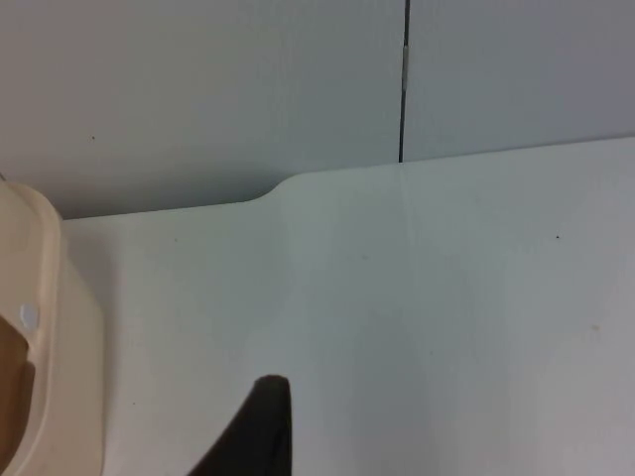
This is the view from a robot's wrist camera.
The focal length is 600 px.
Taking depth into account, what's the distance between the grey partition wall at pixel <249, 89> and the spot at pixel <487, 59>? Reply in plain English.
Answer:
A string stretched from the grey partition wall at pixel <249, 89> to the spot at pixel <487, 59> would measure 20.0 cm.
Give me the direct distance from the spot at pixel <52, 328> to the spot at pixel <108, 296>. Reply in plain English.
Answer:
The spot at pixel <108, 296> lies at a distance from the spot at pixel <52, 328> of about 16.8 cm.
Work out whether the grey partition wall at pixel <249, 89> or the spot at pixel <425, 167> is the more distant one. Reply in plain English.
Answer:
Of the grey partition wall at pixel <249, 89> and the spot at pixel <425, 167>, the camera is farther from the spot at pixel <425, 167>.
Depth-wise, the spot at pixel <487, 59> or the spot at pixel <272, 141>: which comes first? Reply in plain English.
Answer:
Of the spot at pixel <487, 59> and the spot at pixel <272, 141>, nearest the camera position is the spot at pixel <487, 59>.
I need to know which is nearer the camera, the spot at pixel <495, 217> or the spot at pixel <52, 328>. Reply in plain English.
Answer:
Checking the spot at pixel <495, 217> against the spot at pixel <52, 328>, the one with less depth is the spot at pixel <52, 328>.
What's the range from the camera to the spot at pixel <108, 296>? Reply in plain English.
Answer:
The camera sees the spot at pixel <108, 296> at a depth of 57.0 cm.
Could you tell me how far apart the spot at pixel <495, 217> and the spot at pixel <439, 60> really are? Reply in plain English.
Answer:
The segment joining the spot at pixel <495, 217> and the spot at pixel <439, 60> has a length of 16.1 cm.
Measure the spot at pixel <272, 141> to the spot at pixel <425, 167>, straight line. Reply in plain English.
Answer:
Measured in 3D, the distance from the spot at pixel <272, 141> to the spot at pixel <425, 167> is 16.0 cm.
